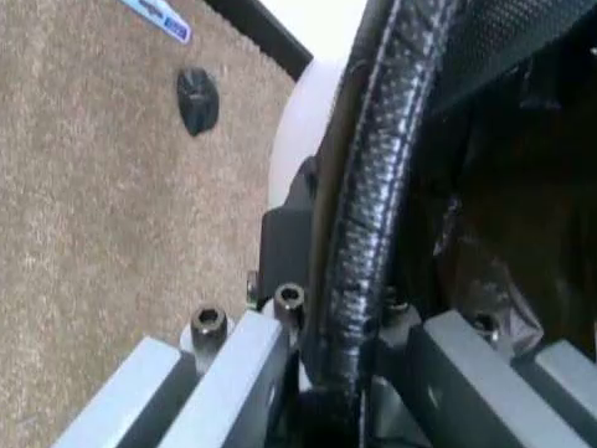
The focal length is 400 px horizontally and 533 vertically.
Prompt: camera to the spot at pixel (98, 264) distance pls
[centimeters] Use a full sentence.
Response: Along the camera's viewing axis, the spot at pixel (98, 264) is 38.3 cm out.

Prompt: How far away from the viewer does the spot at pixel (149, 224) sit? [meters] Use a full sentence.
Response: Measured from the camera, the spot at pixel (149, 224) is 0.428 m away.

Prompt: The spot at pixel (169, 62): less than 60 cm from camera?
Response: Yes

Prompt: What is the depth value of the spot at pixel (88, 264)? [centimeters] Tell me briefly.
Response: The spot at pixel (88, 264) sits 37.6 cm from the camera.

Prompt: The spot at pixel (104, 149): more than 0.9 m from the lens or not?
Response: No

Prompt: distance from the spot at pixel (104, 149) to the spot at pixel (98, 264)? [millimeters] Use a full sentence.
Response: The spot at pixel (104, 149) and the spot at pixel (98, 264) are 87 mm apart.

